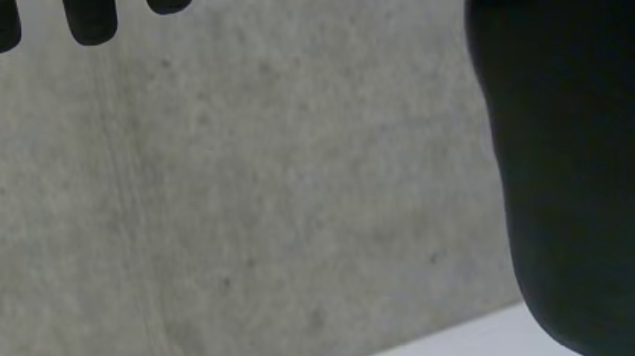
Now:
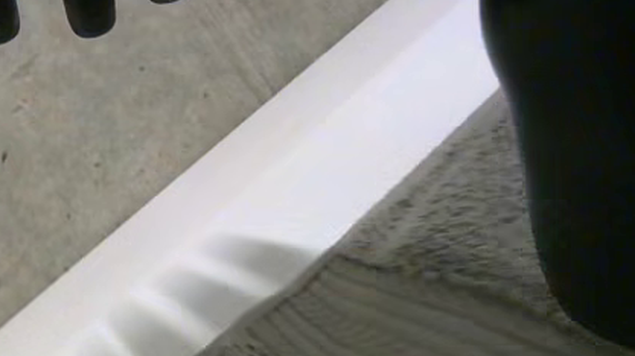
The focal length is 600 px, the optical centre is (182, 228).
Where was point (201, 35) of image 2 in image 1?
[122, 146]
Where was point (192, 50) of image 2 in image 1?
[112, 157]
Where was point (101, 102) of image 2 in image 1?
[32, 190]
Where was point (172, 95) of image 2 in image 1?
[90, 190]
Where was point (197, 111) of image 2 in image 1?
[107, 206]
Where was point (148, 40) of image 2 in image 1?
[78, 145]
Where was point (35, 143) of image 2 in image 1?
out of view
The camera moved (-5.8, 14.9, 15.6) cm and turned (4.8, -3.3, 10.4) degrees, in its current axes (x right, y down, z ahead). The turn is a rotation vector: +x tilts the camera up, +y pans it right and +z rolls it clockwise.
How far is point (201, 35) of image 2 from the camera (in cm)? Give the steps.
Same point in image 1: (122, 146)
Lens distortion: small
Without the rotation = (122, 146) rotated by (-4.8, 3.3, -10.4) degrees = (148, 206)
Parallax in y = 206 - 35 = 171 px
Pixels from centre = 206 - 228 = -22 px
Depth = (focal length * move down - pixels from centre * move ahead) / parallax = (600 * 14.9 - (-22) * 15.6) / 171 = (8940 - (-343.2)) / 171 = 9283.2 / 171 = 54.3 cm
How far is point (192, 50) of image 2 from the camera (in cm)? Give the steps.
Same point in image 1: (112, 157)
Lens distortion: small
Without the rotation = (112, 157) rotated by (-4.8, 3.3, -10.4) degrees = (140, 218)
Parallax in y = 218 - 50 = 168 px
Pixels from centre = 218 - 228 = -10 px
Depth = (focal length * move down - pixels from centre * move ahead) / parallax = (600 * 14.9 - (-10) * 15.6) / 168 = (8940 - (-156)) / 168 = 9096 / 168 = 54.1 cm
